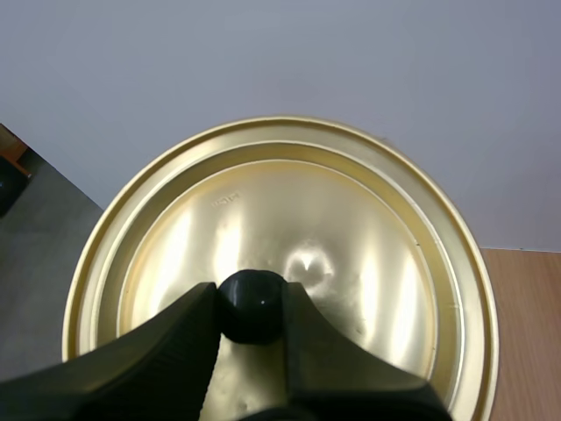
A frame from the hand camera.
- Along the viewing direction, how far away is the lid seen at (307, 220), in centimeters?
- 15 cm from the camera.
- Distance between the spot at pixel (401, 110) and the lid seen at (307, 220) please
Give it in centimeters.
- Somewhere around 18 cm.
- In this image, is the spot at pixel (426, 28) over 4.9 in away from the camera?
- Yep
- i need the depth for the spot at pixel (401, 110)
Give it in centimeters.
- Somewhere near 28 cm.
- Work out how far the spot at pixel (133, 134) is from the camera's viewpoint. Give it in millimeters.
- It's roughly 367 mm from the lens.
